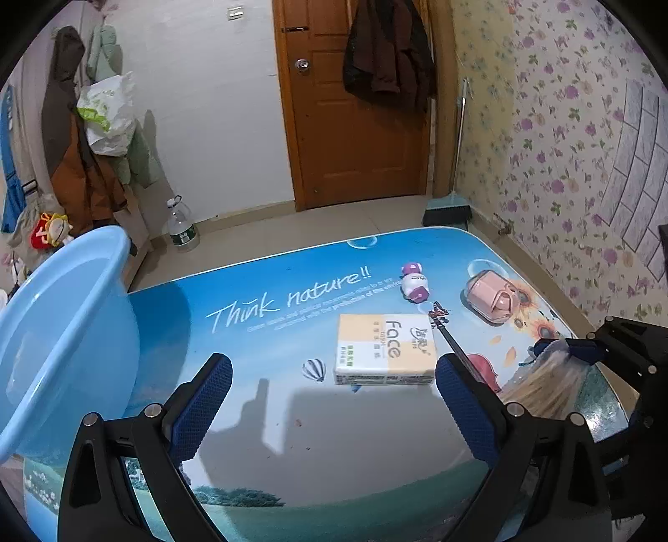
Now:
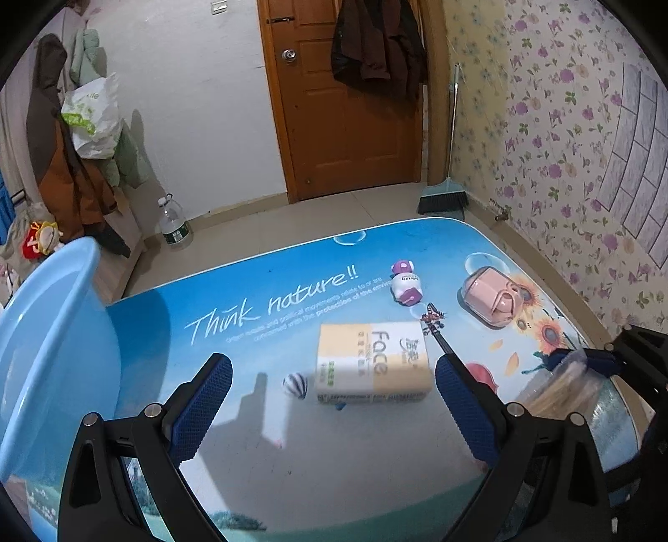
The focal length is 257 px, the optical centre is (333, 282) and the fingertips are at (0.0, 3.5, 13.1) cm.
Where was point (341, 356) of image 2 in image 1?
[358, 340]
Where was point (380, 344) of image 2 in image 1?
[393, 331]
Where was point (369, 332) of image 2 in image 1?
[384, 321]
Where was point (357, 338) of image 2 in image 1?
[373, 326]
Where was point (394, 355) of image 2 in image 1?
[405, 341]
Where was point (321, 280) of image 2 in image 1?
[336, 278]
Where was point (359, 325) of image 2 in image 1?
[374, 316]
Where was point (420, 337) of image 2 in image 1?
[428, 327]
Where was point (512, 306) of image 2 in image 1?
[510, 304]
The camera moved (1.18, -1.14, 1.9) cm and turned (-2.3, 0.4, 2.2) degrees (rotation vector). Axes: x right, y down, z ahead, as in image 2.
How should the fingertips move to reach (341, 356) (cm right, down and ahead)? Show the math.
In image 1: (358, 340)
Lens distortion: small
Corrected for the turn = (358, 340) rotated by (2.3, -0.4, -2.2) degrees = (358, 328)
Disparity in y = 328 − 356 = -28 px
Pixels from centre = 328 − 282 = 46 px
Depth = (focal length × move down − pixels from centre × move ahead) ÷ disparity = (257 × (-1.14) − 46 × 1.9) ÷ (-28) = (-292.98 − 87.4) ÷ (-28) = -380.38 ÷ (-28) = 13.6 cm
Right of the camera = (x − centre x) × depth ÷ focal length = (341 − 333) × 13.6 ÷ 257 = 0.4 cm
Down from the camera = (y − centre y) × depth ÷ focal length = (356 − 282) × 13.6 ÷ 257 = 3.9 cm
Offset = (right, down, depth) − fingertips = (0.4, 3.9, 13.6) − (0.0, 3.5, 13.1) = (0.4, 0.4, 0.5) cm
Between the fingers? yes
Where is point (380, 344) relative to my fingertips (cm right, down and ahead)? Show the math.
In image 1: (393, 331)
Lens distortion: small
Corrected for the turn = (393, 331) rotated by (2.3, -0.4, -2.2) degrees = (392, 318)
Disparity in y = 318 − 344 = -26 px
Pixels from centre = 318 − 282 = 36 px
Depth = (focal length × move down − pixels from centre × move ahead) ÷ disparity = (257 × (-1.14) − 36 × 1.9) ÷ (-26) = (-292.98 − 68.4) ÷ (-26) = -361.38 ÷ (-26) = 13.9 cm
Right of the camera = (x − centre x) × depth ÷ focal length = (380 − 333) × 13.9 ÷ 257 = 2.5 cm
Down from the camera = (y − centre y) × depth ÷ focal length = (344 − 282) × 13.9 ÷ 257 = 3.4 cm
Offset = (right, down, depth) − fingertips = (2.5, 3.4, 13.9) − (0.0, 3.5, 13.1) = (2.5, -0.1, 0.8) cm
Between the fingers? maybe
